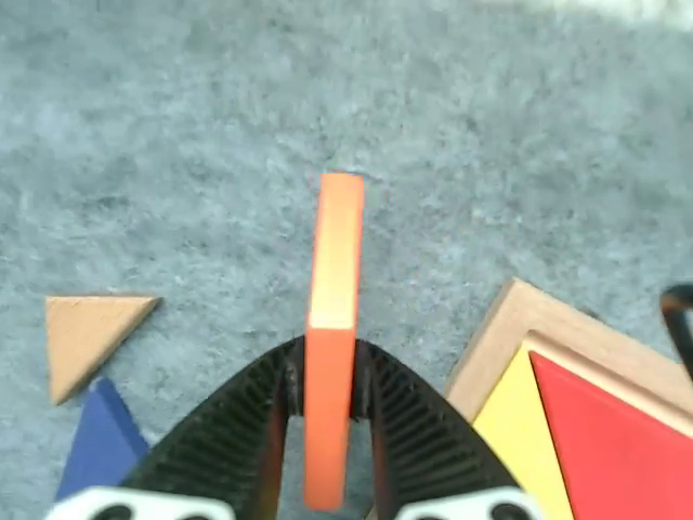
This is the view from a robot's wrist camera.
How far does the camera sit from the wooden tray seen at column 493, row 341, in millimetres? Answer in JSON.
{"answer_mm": 134}

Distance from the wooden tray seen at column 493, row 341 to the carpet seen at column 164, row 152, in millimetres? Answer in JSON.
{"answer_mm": 106}

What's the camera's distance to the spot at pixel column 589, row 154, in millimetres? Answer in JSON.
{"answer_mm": 127}

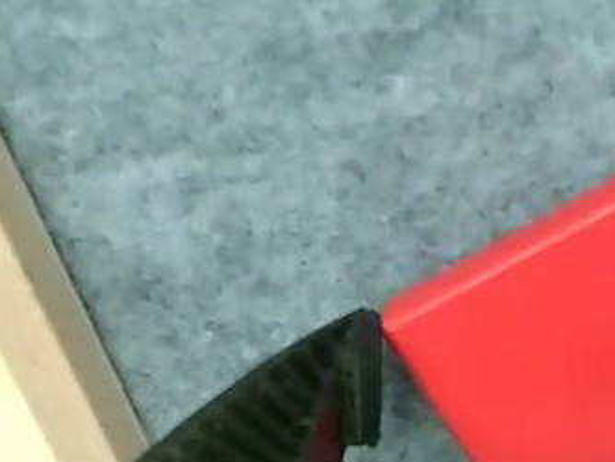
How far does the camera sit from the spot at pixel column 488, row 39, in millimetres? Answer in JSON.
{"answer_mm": 113}

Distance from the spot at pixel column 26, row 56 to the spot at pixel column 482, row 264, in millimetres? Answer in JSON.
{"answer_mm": 73}

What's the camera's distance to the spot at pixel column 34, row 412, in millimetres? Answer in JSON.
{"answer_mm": 141}

